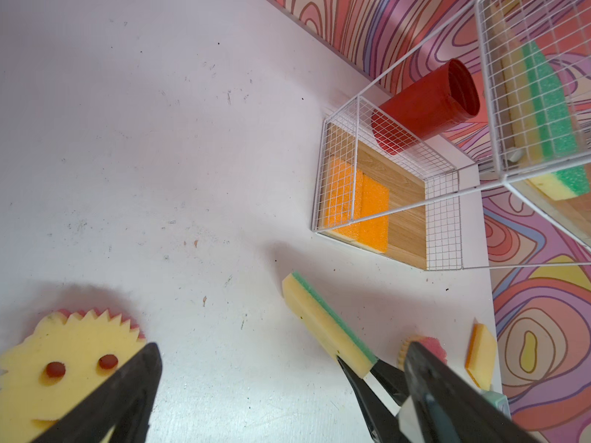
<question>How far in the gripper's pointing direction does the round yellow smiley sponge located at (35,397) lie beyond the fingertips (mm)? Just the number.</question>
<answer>47</answer>
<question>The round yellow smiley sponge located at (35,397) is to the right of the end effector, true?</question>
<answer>no</answer>
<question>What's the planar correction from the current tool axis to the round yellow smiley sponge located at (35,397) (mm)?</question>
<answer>180 left, then 104 down</answer>
